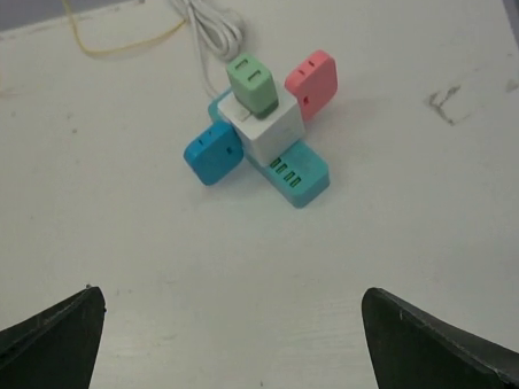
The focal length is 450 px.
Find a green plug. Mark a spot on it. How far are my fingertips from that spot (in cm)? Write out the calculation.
Where the fingertips would meet: pixel (232, 299), depth ≈ 14.9 cm
Green plug: pixel (252, 79), depth ≈ 38.3 cm
Ahead = object depth − fingertip depth = 38.3 − 14.9 = 23.4 cm
Right of the fingertips ≈ 1.4 cm
Down from the fingertips ≈ -15.8 cm
Total distance = √(ahead² + right² + down²) = √(23.4² + 1.4² + (-15.8)²) = 28.3 cm
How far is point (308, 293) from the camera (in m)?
0.450
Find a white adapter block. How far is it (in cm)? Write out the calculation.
Pixel: (266, 137)
Edge pixels: (239, 135), (296, 97)
Size in pixels = √((296 − 239)² + (135 − 97)²) = 69 px
True size ≈ 6.3 cm
Distance = focal length × true size / size in pixels = 450 × 6.3 / 69 = 41.1 cm
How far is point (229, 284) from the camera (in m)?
0.471
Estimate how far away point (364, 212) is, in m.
0.464
